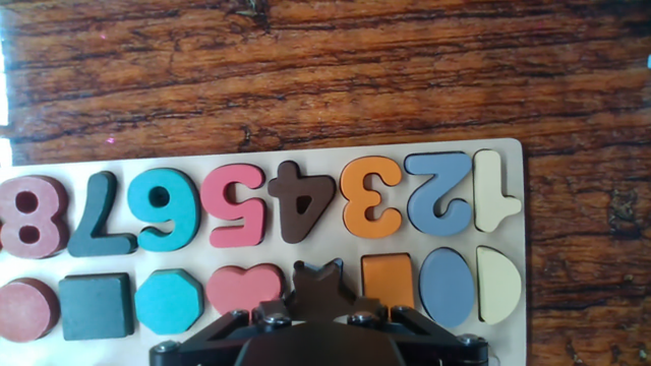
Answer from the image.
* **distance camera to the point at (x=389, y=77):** 0.263 metres
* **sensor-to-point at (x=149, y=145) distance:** 0.263 metres
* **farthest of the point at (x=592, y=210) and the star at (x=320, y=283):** the point at (x=592, y=210)
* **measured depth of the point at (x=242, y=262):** 0.255 metres
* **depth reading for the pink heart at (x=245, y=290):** 0.249 metres
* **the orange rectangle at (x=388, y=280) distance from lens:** 0.248 metres
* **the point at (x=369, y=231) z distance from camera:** 0.246 metres
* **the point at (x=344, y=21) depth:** 0.261 metres
